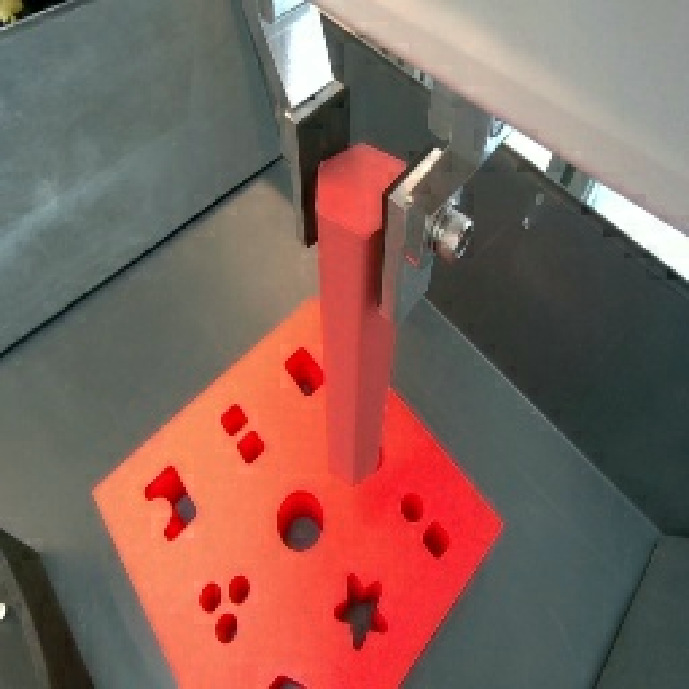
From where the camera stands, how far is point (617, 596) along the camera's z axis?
1.147ft

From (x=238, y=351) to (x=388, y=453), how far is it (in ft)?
0.609

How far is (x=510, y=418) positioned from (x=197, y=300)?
1.132 feet

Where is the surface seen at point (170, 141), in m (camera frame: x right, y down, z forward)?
(-0.192, -0.177, 0.484)

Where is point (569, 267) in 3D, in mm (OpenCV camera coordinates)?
(184, -45, 330)

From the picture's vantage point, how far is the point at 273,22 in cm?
11.5

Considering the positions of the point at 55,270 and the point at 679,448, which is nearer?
the point at 679,448

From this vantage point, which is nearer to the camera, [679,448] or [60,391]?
[679,448]

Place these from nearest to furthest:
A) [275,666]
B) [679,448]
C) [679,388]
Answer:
[275,666]
[679,388]
[679,448]

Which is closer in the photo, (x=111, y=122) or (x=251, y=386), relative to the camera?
(x=251, y=386)

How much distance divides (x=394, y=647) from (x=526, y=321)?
241 millimetres

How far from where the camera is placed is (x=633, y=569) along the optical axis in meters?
0.359

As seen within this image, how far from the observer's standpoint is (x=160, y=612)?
288 mm

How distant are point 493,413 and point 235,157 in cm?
38.9

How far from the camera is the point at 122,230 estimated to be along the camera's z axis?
0.477m

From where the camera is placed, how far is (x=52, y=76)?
39.0 cm

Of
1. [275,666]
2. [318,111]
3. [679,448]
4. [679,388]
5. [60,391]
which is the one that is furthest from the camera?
[60,391]

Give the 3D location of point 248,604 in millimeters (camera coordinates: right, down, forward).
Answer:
(-61, 136, 292)

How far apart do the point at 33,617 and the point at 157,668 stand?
89 millimetres

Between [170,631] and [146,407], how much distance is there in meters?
0.177

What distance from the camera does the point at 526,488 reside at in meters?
0.387

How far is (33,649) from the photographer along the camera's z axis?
0.269 m

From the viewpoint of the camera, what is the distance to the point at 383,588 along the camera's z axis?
0.983 feet
